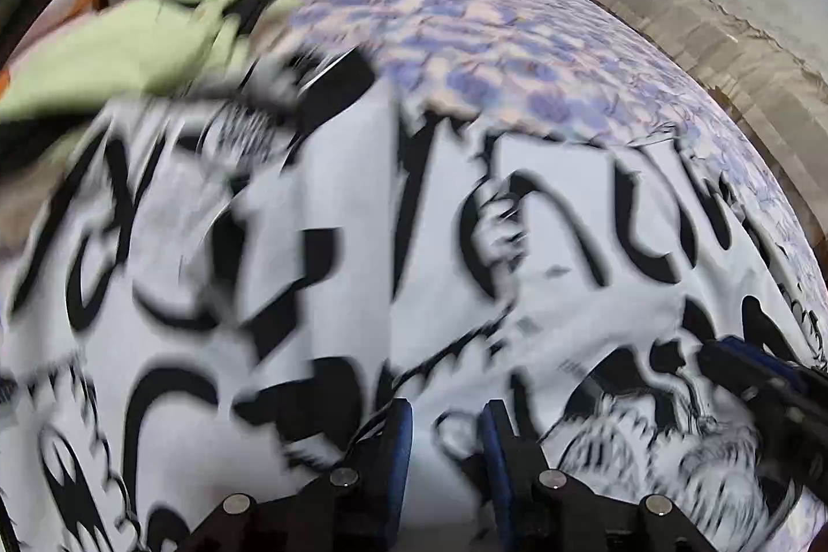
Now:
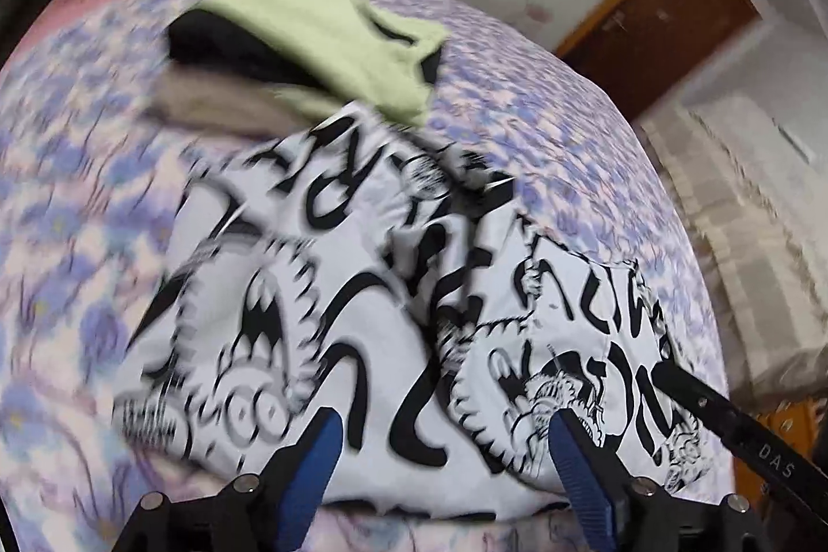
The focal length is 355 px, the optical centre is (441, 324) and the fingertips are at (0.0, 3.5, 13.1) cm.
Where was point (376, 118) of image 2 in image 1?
[141, 105]
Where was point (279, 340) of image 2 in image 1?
[96, 523]
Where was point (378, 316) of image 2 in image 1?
[186, 446]
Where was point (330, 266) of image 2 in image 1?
[105, 385]
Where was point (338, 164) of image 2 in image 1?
[105, 206]
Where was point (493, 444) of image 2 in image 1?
out of view
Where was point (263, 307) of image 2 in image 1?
[71, 477]
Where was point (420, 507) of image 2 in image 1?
out of view
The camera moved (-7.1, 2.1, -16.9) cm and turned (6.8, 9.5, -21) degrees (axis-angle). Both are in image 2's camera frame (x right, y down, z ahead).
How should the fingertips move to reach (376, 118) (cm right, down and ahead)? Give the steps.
Match in image 1: (141, 105)
Lens distortion: too large to triangulate
Estimated depth ≈ 26.7 cm
Right of the camera ≈ -5.7 cm
Down from the camera ≈ -17.9 cm
From the fingertips = (right, down, depth) − fingertips = (-5.7, -17.9, 26.7) − (0.0, 3.5, 13.1) = (-5.7, -21.4, 13.6) cm
Would closing now pinch that exact spot? no
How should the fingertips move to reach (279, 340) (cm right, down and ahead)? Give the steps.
Match in image 1: (96, 523)
Lens distortion: too large to triangulate
Estimated depth ≈ 20.6 cm
Right of the camera ≈ -10.2 cm
Down from the camera ≈ 1.0 cm
From the fingertips = (right, down, depth) − fingertips = (-10.2, 1.0, 20.6) − (0.0, 3.5, 13.1) = (-10.2, -2.5, 7.5) cm
Would closing now pinch that exact spot? no
